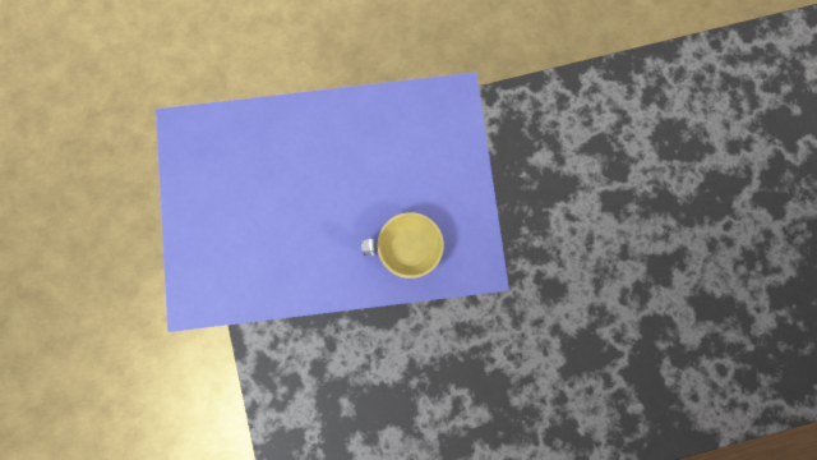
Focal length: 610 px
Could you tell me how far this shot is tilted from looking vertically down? 10°
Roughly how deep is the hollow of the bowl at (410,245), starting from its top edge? 2.5 cm
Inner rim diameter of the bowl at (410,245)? 9.2 cm
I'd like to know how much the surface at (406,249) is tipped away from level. 0°
